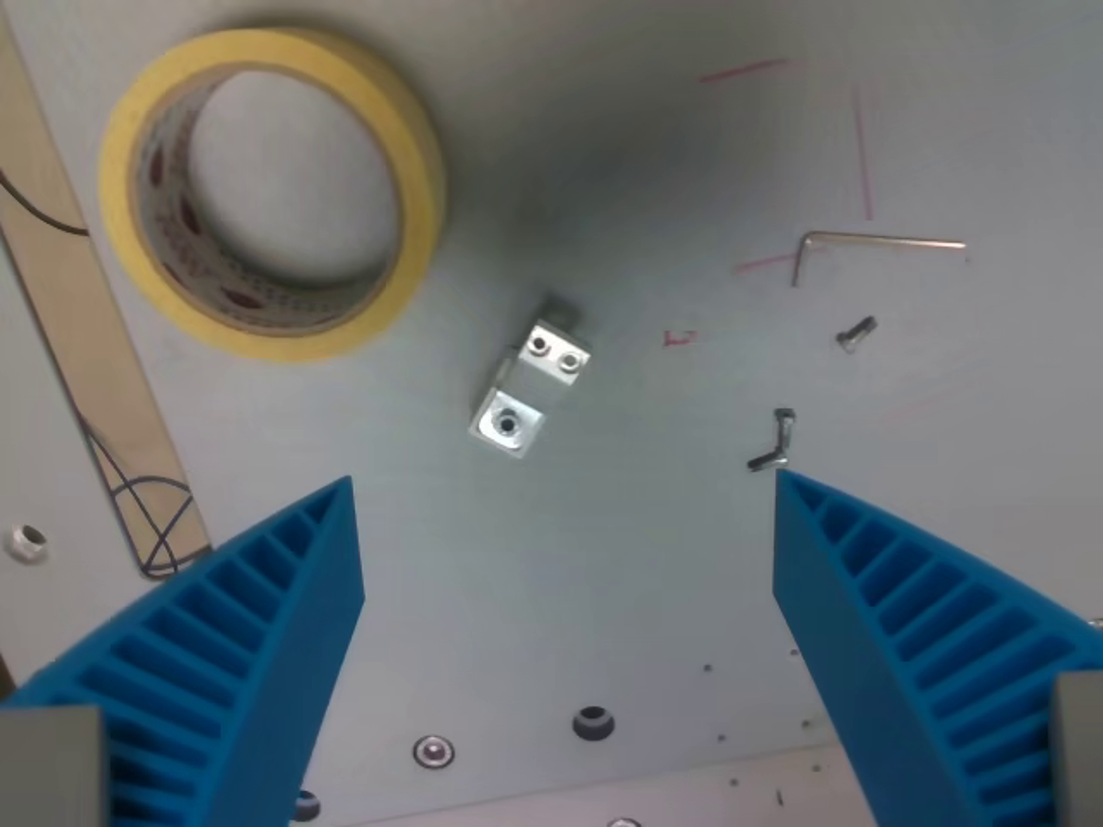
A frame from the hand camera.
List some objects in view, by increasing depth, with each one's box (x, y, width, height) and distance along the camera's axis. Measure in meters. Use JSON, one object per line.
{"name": "yellow masking tape roll", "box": [100, 29, 345, 333], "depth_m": 0.323}
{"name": "silver metal bracket", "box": [469, 320, 122, 138], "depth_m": 0.356}
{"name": "wooden strip", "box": [0, 14, 209, 546], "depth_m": 0.371}
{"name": "small metal screw", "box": [836, 315, 41, 40], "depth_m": 0.378}
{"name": "metal nut", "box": [3, 525, 45, 40], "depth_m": 0.414}
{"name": "small metal screw", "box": [414, 736, 41, 34], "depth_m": 0.450}

